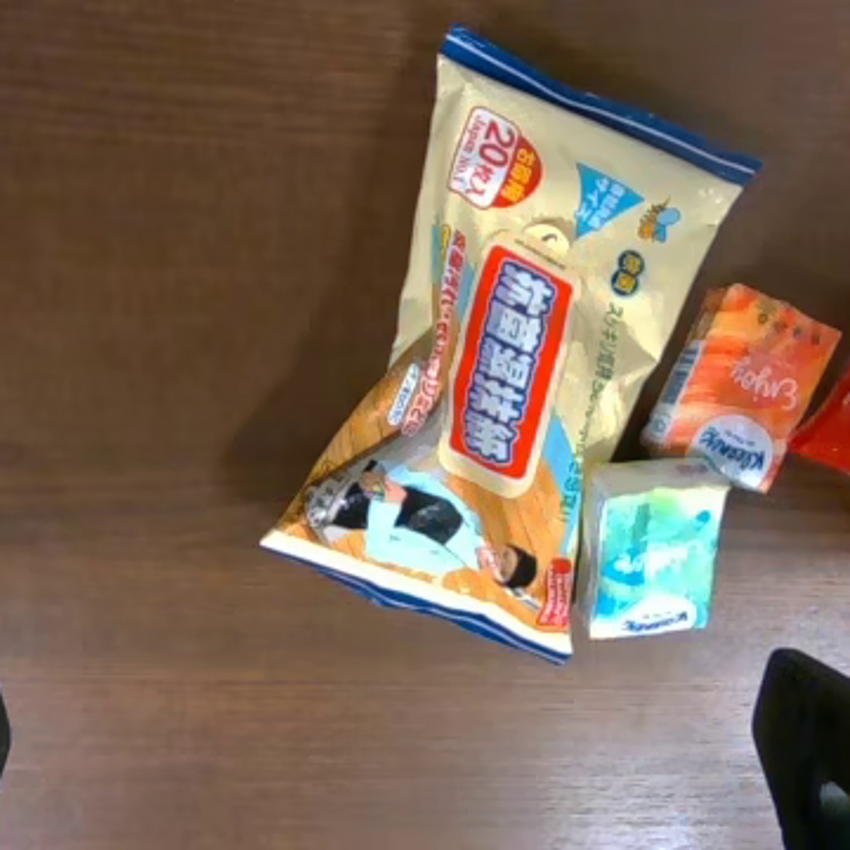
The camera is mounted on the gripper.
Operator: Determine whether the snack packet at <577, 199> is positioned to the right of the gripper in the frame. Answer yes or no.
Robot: yes
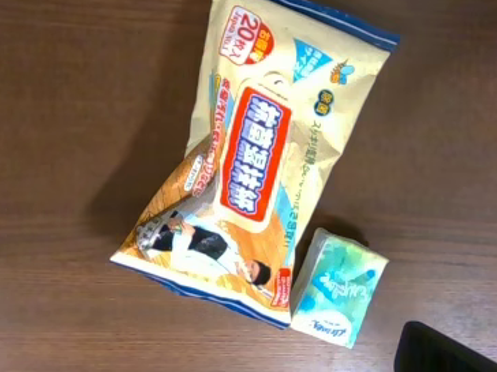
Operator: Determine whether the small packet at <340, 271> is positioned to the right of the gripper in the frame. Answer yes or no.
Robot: yes
